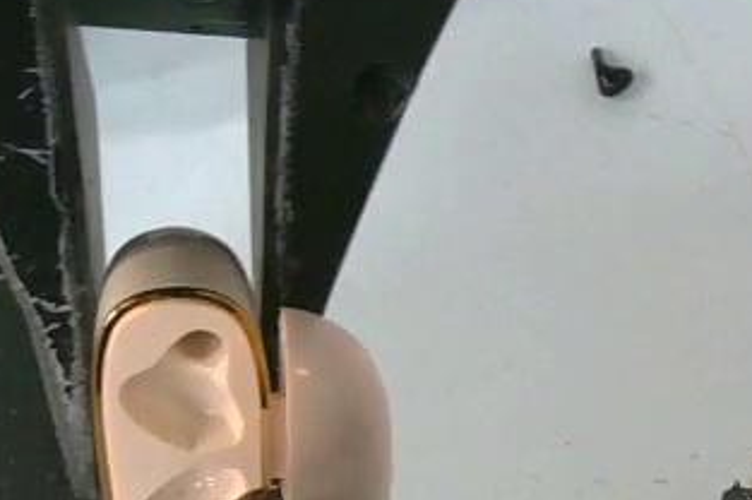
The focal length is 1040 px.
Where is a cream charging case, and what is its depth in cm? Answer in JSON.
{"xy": [203, 436], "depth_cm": 13.8}
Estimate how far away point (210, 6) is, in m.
0.17
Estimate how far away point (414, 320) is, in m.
0.46
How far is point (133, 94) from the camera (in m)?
0.52
